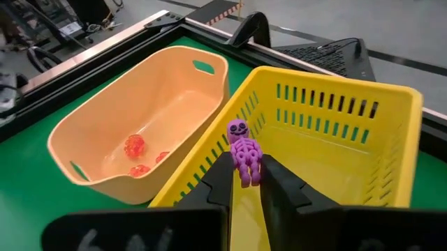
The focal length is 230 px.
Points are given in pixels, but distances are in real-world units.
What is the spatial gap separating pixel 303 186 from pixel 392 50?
1.787 metres

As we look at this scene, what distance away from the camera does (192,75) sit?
264 millimetres

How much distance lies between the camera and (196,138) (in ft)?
0.631

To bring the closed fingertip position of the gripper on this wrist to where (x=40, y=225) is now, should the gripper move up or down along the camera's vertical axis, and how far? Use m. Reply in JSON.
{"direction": "down", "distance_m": 0.076}

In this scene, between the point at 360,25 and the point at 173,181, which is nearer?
the point at 173,181

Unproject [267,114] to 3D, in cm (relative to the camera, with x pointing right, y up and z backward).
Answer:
(3.8, 1.0, -20.5)

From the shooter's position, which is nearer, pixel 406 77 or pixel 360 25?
pixel 406 77

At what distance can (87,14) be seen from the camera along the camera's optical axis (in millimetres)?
2610

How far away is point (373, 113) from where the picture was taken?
0.518 feet

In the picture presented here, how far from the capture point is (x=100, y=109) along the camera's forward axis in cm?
21.8

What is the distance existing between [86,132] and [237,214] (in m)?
0.156

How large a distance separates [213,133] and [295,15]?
2.220 meters

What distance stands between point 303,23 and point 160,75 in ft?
6.521

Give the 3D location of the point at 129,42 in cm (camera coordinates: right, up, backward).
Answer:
(-16.6, 14.3, -38.7)

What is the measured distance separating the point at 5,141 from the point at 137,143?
0.775 ft

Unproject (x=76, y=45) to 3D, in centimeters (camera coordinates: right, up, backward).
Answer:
(-168.4, 90.2, -253.5)

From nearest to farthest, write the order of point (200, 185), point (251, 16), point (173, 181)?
point (200, 185) < point (173, 181) < point (251, 16)

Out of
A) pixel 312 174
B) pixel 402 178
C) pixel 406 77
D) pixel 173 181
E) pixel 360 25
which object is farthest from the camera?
pixel 360 25

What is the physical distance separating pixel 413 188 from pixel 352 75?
0.548 meters

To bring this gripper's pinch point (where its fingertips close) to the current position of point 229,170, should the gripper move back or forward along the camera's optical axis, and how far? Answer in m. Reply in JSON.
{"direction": "back", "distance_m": 0.025}

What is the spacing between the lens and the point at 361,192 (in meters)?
0.156

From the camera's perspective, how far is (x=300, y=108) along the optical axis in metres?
0.190

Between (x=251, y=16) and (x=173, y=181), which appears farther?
(x=251, y=16)

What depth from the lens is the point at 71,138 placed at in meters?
0.197

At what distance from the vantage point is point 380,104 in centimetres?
15.0

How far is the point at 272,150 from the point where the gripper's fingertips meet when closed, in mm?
94

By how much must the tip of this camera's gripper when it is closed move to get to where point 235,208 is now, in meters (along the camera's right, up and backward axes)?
(-0.003, -0.046, -0.065)
